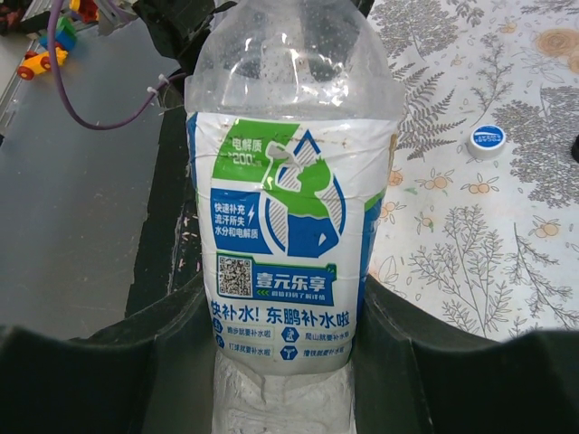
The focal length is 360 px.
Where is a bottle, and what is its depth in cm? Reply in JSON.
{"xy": [294, 99], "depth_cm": 8.4}
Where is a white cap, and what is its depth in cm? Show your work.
Location: (487, 140)
Edge pixels: (486, 125), (486, 158)
Size in pixels = 158 - 125 = 33 px
Physical size ≈ 3.1 cm
Distance from the camera = focal length · physical size / size in pixels = 360 · 3.1 / 33 = 33.8 cm
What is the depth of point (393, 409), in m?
0.069
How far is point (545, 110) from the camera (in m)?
0.329
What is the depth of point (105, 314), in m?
0.395
